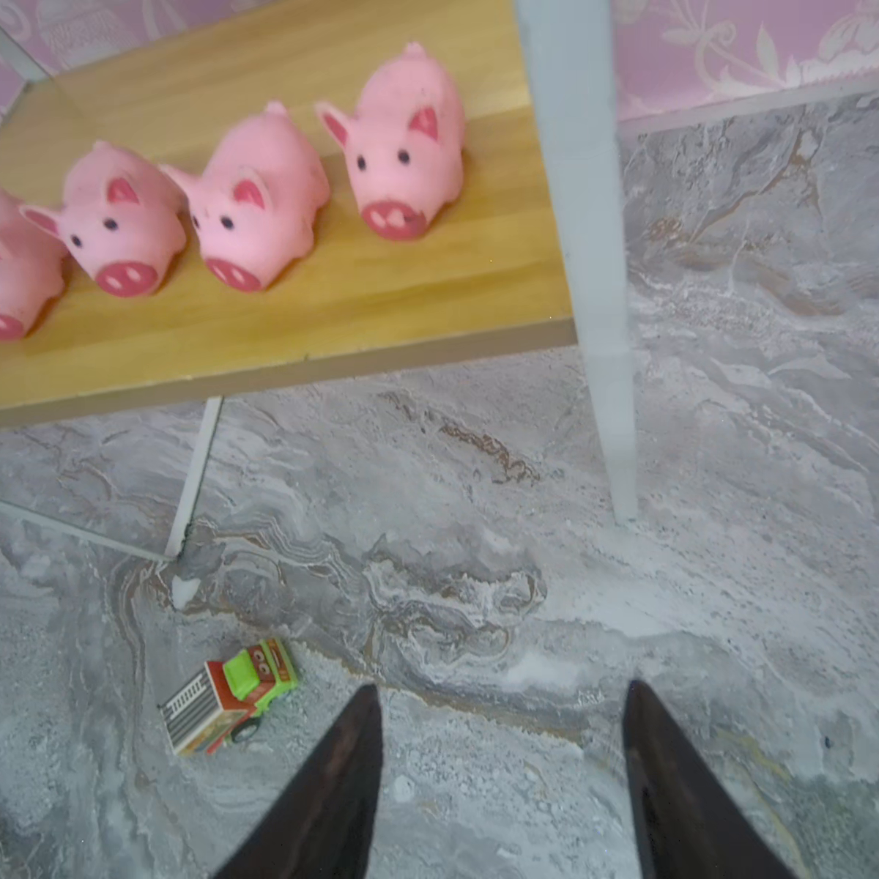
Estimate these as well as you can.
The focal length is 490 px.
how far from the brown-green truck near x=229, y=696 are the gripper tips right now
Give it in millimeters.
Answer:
203 mm
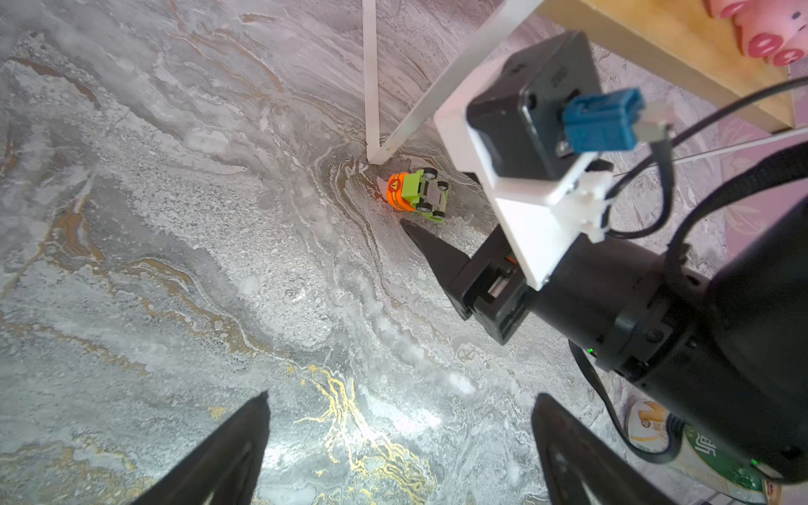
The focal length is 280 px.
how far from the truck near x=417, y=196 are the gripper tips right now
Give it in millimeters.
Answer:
149 mm
